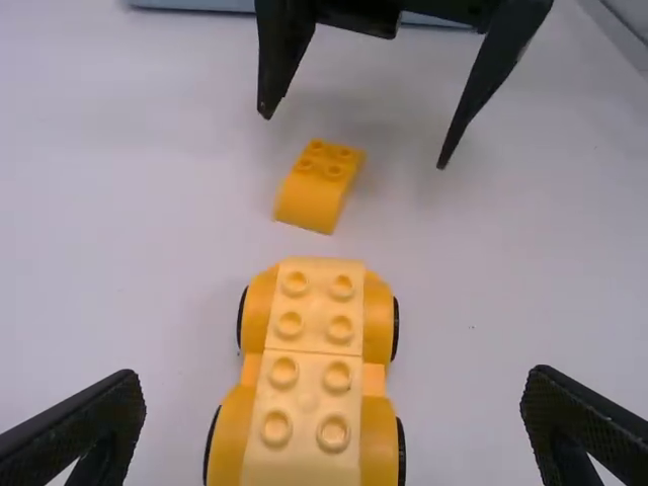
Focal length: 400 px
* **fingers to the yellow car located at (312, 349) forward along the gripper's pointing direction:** 2.9 cm.
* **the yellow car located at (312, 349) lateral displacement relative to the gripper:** Left 0.7 cm.
